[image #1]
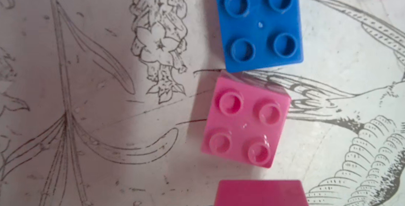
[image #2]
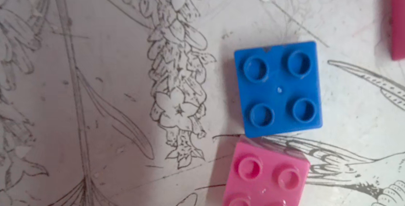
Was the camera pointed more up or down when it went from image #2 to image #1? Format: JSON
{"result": "down"}
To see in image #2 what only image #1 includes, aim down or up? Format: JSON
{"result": "down"}
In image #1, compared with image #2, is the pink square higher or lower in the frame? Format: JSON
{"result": "higher"}
